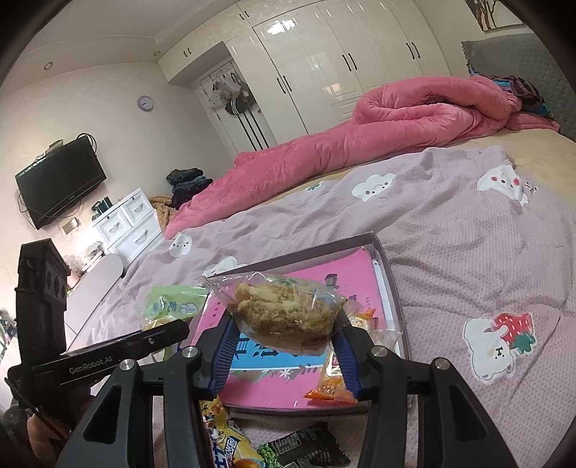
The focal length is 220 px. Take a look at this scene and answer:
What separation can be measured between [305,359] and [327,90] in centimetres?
261.6

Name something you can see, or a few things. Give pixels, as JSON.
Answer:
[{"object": "clear-wrapped crumbly cake", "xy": [281, 313]}]

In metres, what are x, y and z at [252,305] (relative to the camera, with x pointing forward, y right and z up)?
(0.100, -0.015, -0.025)

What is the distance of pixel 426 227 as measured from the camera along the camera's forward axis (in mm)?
258

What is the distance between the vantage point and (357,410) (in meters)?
0.140

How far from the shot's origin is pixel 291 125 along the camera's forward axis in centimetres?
229.5

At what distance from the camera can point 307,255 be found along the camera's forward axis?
0.335 m

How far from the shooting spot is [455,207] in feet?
0.861

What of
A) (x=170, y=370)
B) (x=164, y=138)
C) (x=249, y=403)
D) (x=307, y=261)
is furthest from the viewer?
(x=164, y=138)

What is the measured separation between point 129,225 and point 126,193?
545 millimetres

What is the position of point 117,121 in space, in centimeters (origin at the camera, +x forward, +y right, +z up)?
(144.0, -168.6, 130.6)

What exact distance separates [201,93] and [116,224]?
267.1cm

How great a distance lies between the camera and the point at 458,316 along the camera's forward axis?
169mm

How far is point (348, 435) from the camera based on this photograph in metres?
0.135

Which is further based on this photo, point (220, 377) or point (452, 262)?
point (452, 262)

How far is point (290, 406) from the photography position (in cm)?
17.9

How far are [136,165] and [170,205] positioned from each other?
0.632 metres

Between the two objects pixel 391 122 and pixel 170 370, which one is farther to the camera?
pixel 391 122
